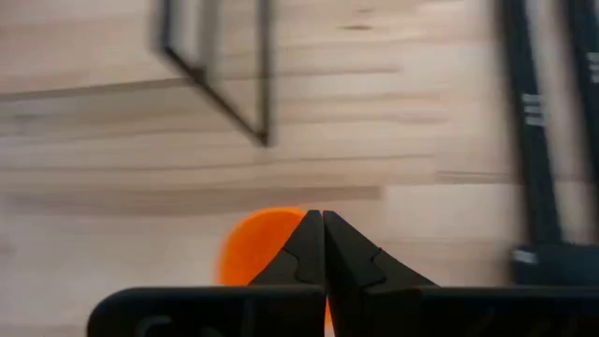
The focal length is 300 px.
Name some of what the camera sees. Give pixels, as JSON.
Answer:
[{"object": "orange mug", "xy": [257, 245]}]

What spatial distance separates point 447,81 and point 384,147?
0.294ft

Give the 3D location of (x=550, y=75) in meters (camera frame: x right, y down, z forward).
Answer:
(0.234, -0.088, 0.280)

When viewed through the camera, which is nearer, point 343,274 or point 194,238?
point 343,274

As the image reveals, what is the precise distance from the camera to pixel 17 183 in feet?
1.150

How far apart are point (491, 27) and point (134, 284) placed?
1.437 ft

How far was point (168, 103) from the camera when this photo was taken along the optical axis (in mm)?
339

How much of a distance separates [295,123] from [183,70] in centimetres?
17.0

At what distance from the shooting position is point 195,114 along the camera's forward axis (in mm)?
331

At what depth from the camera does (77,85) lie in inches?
14.28

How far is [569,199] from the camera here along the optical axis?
25.4cm

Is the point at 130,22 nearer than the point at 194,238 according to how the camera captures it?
No

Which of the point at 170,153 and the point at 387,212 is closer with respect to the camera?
the point at 387,212

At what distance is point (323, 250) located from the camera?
0.075 m

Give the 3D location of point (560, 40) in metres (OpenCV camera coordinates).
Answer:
(0.246, -0.122, 0.284)

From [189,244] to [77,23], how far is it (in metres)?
0.318

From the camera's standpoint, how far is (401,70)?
0.304m

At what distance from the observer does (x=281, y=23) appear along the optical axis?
335 mm
